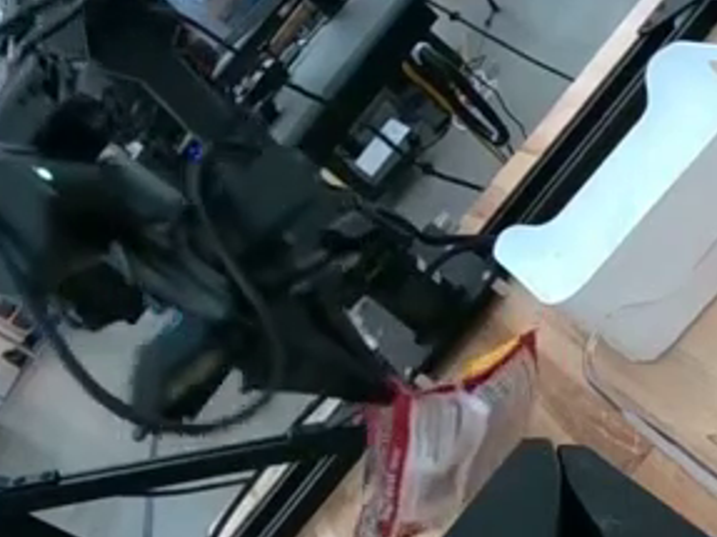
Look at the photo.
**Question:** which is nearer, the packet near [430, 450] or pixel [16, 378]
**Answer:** the packet near [430, 450]

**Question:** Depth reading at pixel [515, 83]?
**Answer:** 362.6 cm

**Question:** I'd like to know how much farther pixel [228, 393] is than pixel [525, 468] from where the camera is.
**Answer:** 34.5 cm

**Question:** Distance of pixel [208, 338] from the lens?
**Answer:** 40.1 cm

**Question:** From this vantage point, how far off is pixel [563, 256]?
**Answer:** 53.3 cm

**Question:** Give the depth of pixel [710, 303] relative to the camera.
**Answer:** 47.9 cm

